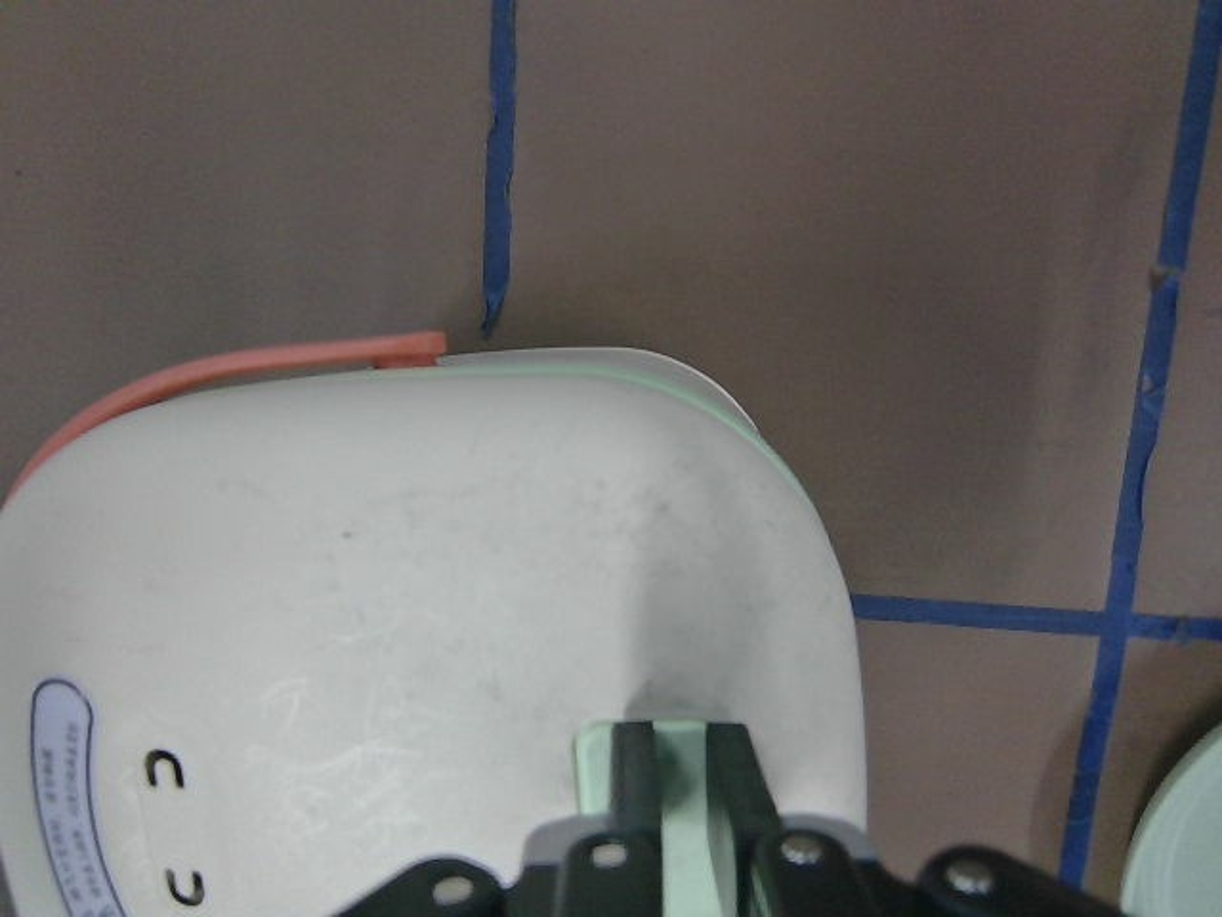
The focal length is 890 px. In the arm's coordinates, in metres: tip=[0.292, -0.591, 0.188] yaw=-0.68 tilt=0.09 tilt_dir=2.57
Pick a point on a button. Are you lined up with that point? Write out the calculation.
Button: at (592, 759)
Spot straight below the gripper: (680, 778)
Gap right in the image: about -0.016 m
Gap up in the image: about 0.004 m
Image right, in the arm's axes = (cos(yaw), sin(yaw)) = (cos(-0.68), sin(-0.68)) = (0.778, -0.629)
Image up, in the arm's axes = (-sin(yaw), cos(yaw)) = (0.629, 0.778)
Move = gap right * image right + gap up * image up = -0.016 * (0.778, -0.629) + 0.004 * (0.629, 0.778) = (-0.010, 0.013) m
Target = tip + move = (0.292, -0.591) + (-0.010, 0.013) = (0.282, -0.578) m
Distance to move = sqrt((-0.010)^2 + 0.013^2) = 0.016 m
Lined up (within 0.02 m)? 0.016 < 0.02, so yes
